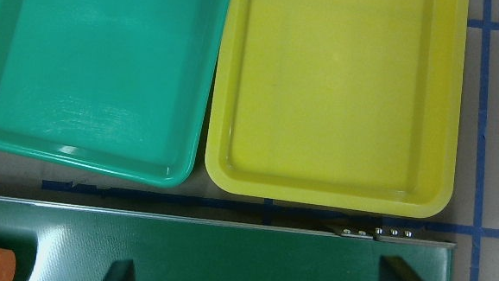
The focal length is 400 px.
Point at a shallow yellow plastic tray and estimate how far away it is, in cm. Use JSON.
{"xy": [337, 96], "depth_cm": 45.0}
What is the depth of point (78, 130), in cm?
43.9
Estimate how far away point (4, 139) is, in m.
0.420
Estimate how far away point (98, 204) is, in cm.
43.1
